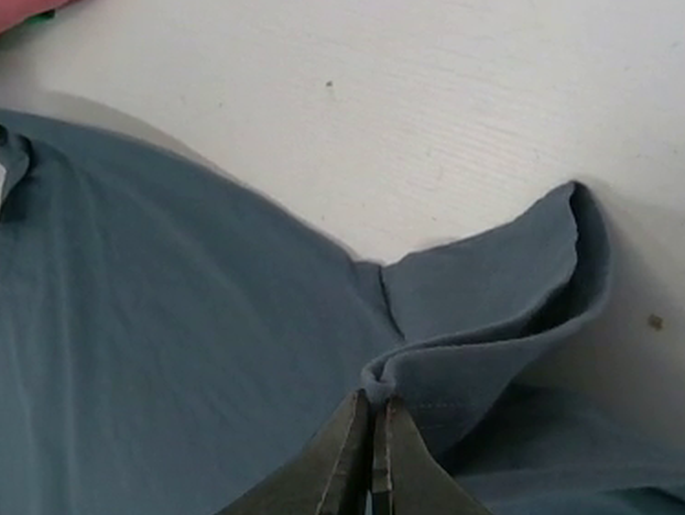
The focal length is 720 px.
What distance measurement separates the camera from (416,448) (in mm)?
106

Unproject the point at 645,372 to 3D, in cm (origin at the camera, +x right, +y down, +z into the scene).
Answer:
(11.6, 4.4, 26.4)

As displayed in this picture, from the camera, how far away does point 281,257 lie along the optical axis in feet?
1.305

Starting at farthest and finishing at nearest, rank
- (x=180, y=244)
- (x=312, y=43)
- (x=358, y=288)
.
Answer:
1. (x=180, y=244)
2. (x=312, y=43)
3. (x=358, y=288)

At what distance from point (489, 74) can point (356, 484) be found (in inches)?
10.27

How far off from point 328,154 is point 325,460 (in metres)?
0.294

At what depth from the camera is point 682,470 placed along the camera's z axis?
0.245m

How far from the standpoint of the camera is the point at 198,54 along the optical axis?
0.461 metres

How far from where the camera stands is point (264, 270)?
406 millimetres

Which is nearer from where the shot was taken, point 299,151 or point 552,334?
point 552,334

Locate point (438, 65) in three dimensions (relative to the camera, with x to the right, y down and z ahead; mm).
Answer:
(45, -88, 339)

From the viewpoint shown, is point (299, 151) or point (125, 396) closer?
point (299, 151)

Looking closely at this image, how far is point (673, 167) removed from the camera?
0.263m

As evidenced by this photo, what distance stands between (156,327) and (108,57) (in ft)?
0.645

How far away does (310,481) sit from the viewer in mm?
92

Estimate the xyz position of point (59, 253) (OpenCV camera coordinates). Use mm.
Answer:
(-210, -1, 555)

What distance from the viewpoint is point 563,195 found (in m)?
0.285

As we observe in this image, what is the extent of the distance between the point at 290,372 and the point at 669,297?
203 mm

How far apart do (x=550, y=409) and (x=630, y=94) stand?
0.418ft

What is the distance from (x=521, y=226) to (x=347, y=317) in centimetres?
10.6

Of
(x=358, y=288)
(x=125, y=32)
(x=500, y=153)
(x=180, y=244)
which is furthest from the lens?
(x=125, y=32)

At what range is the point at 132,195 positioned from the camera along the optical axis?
49.5cm

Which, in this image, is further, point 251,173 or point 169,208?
point 169,208
